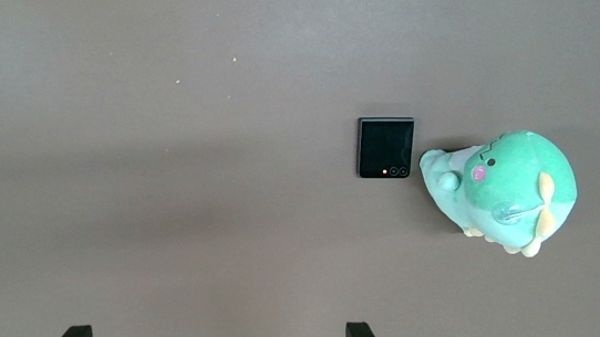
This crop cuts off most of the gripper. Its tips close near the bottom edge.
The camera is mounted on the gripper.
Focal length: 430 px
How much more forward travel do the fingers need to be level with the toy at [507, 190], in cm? 26.5 centimetres.
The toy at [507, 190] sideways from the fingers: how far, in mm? About 274 millimetres right.
